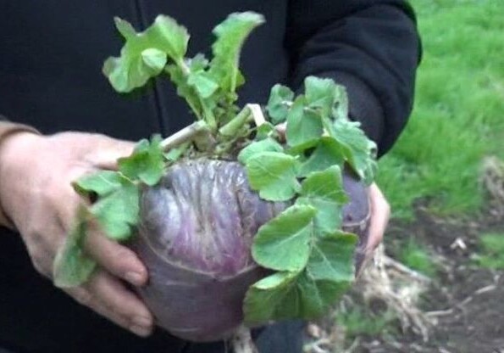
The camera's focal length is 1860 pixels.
Check whether the width of the cut stem seen at (x=185, y=135) is under 2.5cm. Reply YES or NO.

YES.

Estimate how far the purple and green vegetable seen at (x=229, y=193) lies from the cut stem seen at (x=185, y=135) in the physical scene. Roughly is fine. Reply in plain English.

Measured in 3D, the distance from the cut stem seen at (x=185, y=135) to the purple and green vegetable seen at (x=229, y=193) is 7cm.

